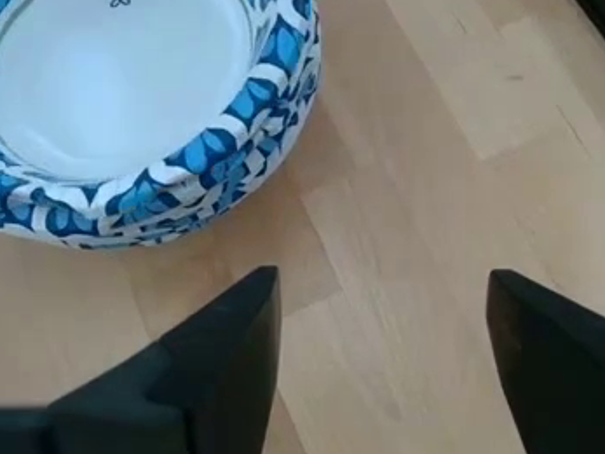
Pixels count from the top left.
Q1. Determine the vertical component, in the gripper camera image, of the bowl at (91,72)'s offset from the gripper's pointing line. A rough figure will do. Reply in plain English.
A1. A correction of 23 mm up.

Q2. Does the bowl at (91,72) appear on the right-hand side relative to the gripper?
A2. Nope.

Q3. Give the along-axis distance from the fingertip plane to the bowl at (91,72). A rough figure will do. Reply in plain English.
A3. That'd be 184 mm.

